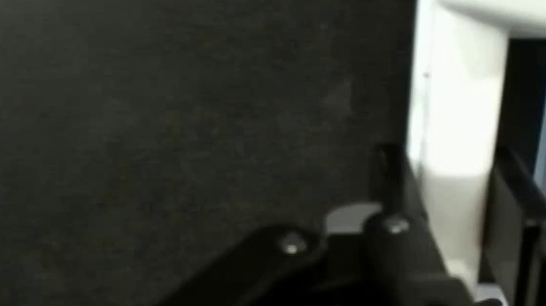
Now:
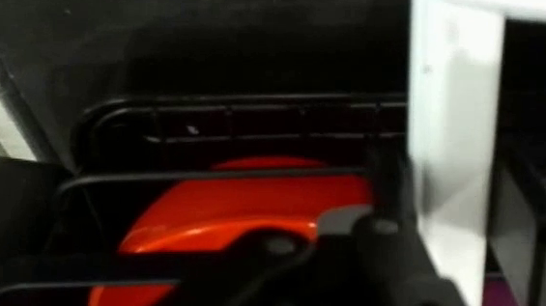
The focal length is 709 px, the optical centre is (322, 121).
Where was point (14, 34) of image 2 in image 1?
out of view
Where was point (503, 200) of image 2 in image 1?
on the gripper
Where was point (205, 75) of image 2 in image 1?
out of view
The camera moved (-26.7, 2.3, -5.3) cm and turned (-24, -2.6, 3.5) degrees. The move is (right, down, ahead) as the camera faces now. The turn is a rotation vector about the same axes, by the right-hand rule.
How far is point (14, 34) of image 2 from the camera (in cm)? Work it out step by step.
Same point in image 1: out of view, so can't triangulate
Depth ≈ 29.4 cm
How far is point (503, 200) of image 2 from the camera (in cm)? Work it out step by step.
Same point in image 1: it moves with the camera, so can't triangulate
Depth ≈ 15.6 cm
